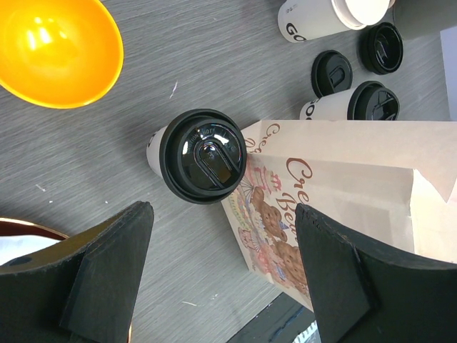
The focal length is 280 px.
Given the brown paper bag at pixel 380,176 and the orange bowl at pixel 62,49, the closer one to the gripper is the brown paper bag.
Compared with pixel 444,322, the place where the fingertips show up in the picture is higher.
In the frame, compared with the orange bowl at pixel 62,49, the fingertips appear lower.
